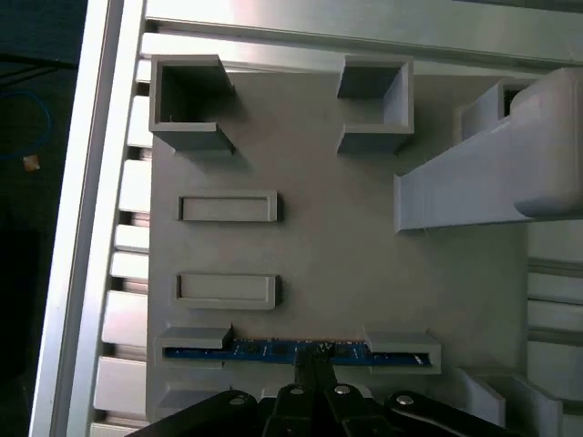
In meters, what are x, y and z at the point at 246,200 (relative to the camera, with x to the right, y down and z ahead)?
(-0.024, -0.012, 0.197)

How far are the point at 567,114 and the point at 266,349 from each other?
162 mm

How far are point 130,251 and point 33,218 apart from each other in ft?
3.597

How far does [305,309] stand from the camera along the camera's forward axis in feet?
0.670

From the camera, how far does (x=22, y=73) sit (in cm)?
102.9

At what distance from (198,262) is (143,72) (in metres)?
0.122

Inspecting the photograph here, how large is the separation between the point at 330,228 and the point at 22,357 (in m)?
1.233

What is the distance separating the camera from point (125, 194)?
216 millimetres

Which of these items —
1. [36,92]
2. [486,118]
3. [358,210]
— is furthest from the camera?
[36,92]

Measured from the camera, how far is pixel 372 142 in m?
0.184

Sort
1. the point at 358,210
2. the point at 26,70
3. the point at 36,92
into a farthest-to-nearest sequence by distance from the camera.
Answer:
the point at 36,92, the point at 26,70, the point at 358,210

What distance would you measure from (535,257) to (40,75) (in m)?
1.265

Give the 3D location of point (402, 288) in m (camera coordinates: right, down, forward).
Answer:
(0.063, 0.037, 0.204)

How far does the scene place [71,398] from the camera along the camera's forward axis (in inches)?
8.36

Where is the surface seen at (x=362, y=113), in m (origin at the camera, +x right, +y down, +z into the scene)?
(0.041, -0.063, 0.207)

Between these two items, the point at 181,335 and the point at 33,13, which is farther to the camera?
the point at 33,13

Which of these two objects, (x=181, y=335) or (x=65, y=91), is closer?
(x=181, y=335)

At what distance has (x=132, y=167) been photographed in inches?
8.52

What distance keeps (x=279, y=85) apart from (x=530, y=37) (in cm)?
15.4

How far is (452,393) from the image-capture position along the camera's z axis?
20.1 centimetres

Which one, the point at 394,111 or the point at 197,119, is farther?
the point at 197,119

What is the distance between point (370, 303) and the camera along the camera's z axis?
0.669ft

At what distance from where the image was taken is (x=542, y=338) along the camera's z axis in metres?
0.209
